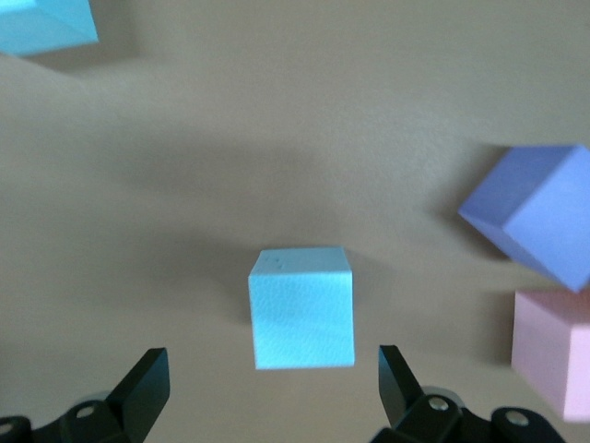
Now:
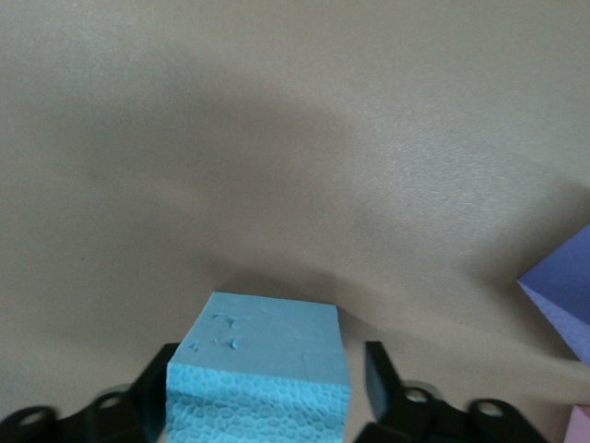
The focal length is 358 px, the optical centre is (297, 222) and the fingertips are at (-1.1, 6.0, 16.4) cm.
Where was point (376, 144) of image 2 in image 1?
[349, 139]
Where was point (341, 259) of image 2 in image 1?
[341, 216]
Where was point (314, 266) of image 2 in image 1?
[324, 224]
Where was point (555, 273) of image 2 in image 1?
[480, 201]
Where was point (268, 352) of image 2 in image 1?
[304, 267]
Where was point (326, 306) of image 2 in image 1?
[336, 248]
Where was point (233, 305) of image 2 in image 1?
[277, 253]
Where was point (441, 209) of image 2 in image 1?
[398, 173]
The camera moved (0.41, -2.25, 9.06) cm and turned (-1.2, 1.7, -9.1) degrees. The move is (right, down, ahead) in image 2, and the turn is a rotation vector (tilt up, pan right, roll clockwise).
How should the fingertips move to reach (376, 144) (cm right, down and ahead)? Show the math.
In image 1: (349, 139)
Lens distortion: small
Corrected for the turn = (349, 139) rotated by (1.2, -1.7, 9.1) degrees = (352, 140)
Shift in x = 352 − 376 = -24 px
Pixels from centre = 352 − 297 = 55 px
Depth = (focal length × move right − pixels from centre × move ahead) / shift = (358 × 0.41 − 55 × 9.06) / (-24) = (146.78 − 498.3) / (-24) = -351.52 / (-24) = 14.6 cm
Right of the camera = (x − centre x) × depth / focal length = (376 − 297) × 14.6 / 358 = 3.2 cm
Down from the camera = (y − centre y) × depth / focal length = (144 − 222) × 14.6 / 358 = -3.2 cm
Offset = (right, down, depth) − fingertips = (3.2, -3.2, 14.6) − (-1.1, 6.0, 16.4) = (4.3, -9.2, -1.8) cm
Would closing now pinch that exact spot? no
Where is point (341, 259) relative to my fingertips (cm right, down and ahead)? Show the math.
In image 1: (341, 216)
Lens distortion: small
Corrected for the turn = (341, 216) rotated by (1.2, -1.7, 9.1) degrees = (331, 215)
Shift in y = 215 − 259 = -44 px
Pixels from centre = 215 − 222 = -7 px
Depth = (focal length × move down − pixels from centre × move ahead) / shift = (358 × (-2.25) − (-7) × 9.06) / (-44) = (-805.5 − (-63.42)) / (-44) = -742.08 / (-44) = 16.9 cm
Right of the camera = (x − centre x) × depth / focal length = (341 − 297) × 16.9 / 358 = 2.1 cm
Down from the camera = (y − centre y) × depth / focal length = (259 − 222) × 16.9 / 358 = 1.7 cm
Offset = (right, down, depth) − fingertips = (2.1, 1.7, 16.9) − (-1.1, 6.0, 16.4) = (3.2, -4.3, 0.5) cm
Would closing now pinch that exact spot? no
